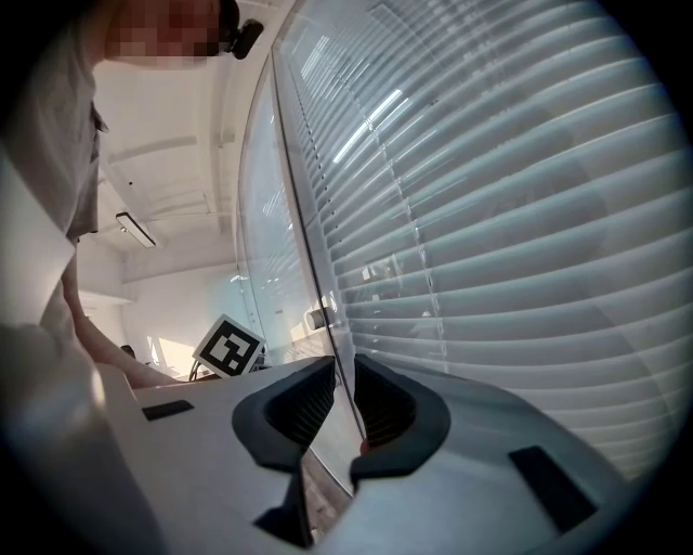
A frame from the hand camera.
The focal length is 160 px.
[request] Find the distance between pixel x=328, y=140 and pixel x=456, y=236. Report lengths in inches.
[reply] Best guess: 9.4 inches.
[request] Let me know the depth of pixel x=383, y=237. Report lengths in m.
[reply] Roughly 0.177 meters.
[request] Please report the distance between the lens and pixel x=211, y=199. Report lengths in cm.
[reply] I'd say 249.4 centimeters.
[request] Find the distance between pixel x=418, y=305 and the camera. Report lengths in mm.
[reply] 155 millimeters or so.
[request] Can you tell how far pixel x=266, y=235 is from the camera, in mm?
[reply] The depth is 564 millimeters.
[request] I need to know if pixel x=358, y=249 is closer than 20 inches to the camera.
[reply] Yes
